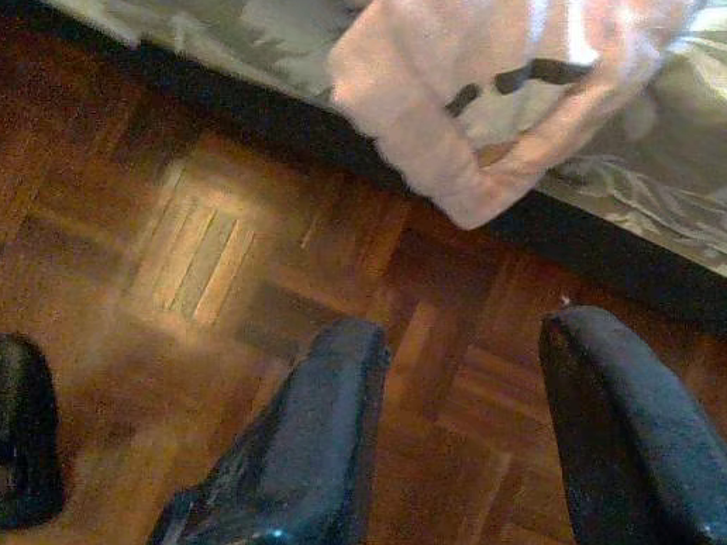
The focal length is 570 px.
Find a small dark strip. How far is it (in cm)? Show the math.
Location: (465, 97)
Endpoints: (449, 113), (476, 86)
Size in pixels = sqrt((476 - 449)**2 + (113 - 86)**2) = 38 px
Actual size ~ 2.1 cm
Distance = focal length * actual size / size in pixels = 570 * 2.1 / 38 = 31.5 cm
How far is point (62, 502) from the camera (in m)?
0.626
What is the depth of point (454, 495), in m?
0.717
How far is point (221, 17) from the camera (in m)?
0.406
